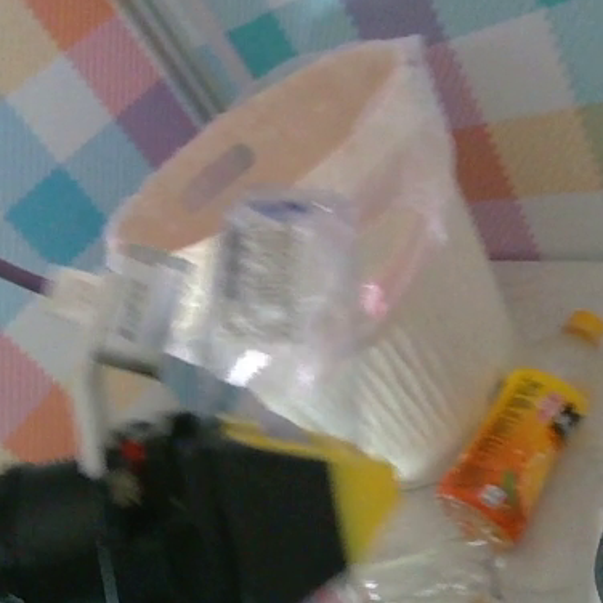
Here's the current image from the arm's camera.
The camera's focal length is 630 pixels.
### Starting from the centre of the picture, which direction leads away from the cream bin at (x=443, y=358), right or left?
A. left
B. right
A

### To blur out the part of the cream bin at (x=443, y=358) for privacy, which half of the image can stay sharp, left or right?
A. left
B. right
A

